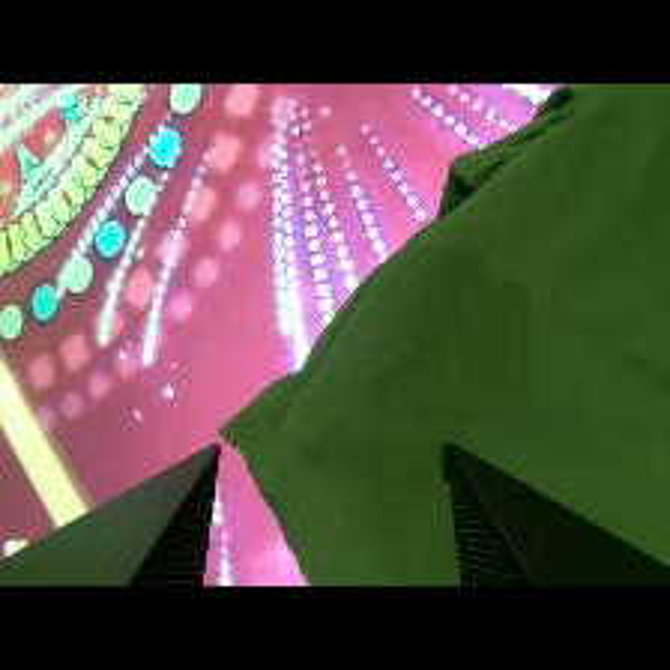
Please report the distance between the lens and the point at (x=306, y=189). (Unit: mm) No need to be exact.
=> 363 mm
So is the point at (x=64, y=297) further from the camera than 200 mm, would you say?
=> yes
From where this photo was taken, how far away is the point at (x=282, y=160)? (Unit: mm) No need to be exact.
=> 372 mm
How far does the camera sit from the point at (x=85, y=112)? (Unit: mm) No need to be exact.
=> 452 mm
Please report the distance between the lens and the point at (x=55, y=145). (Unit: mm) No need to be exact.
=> 464 mm
